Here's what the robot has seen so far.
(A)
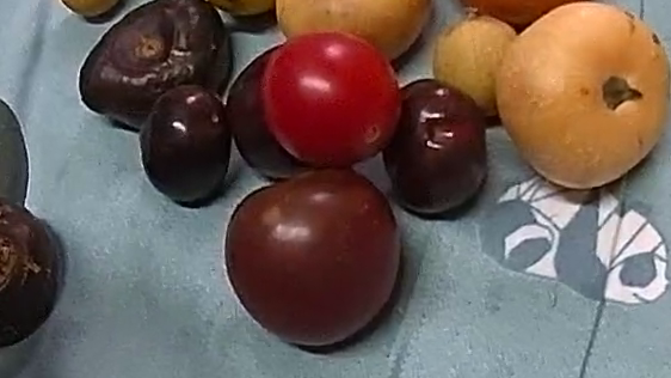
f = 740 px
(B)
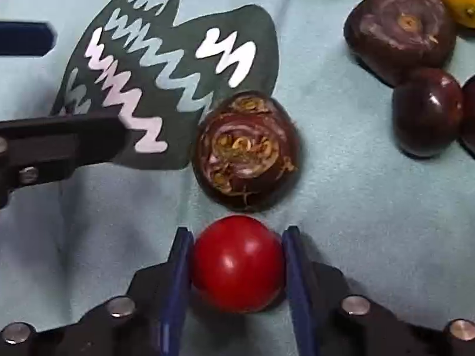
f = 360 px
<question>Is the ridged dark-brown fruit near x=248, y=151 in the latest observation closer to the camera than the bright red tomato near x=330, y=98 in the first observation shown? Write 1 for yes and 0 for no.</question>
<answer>1</answer>
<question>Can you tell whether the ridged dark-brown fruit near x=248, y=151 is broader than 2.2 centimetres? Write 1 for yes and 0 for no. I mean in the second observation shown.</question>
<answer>1</answer>
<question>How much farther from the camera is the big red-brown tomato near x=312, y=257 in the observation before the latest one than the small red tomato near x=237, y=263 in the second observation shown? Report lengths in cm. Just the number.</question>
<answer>5.0</answer>
